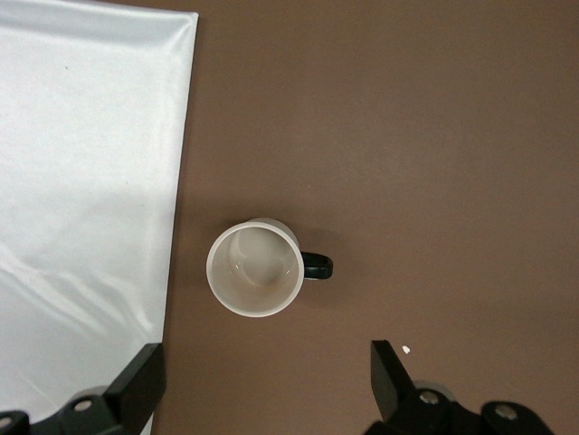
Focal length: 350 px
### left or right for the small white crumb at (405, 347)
right

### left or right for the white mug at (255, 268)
left

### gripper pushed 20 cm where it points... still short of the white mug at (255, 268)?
yes

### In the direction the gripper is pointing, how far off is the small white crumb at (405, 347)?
25.3 cm

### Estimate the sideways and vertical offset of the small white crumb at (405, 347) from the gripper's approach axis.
right by 15.5 cm, then down by 13.0 cm

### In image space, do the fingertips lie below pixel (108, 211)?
yes

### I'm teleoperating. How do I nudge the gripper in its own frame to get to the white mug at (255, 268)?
left by 3.1 cm, then down by 3.1 cm, then forward by 26.2 cm

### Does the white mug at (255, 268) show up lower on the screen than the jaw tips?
no

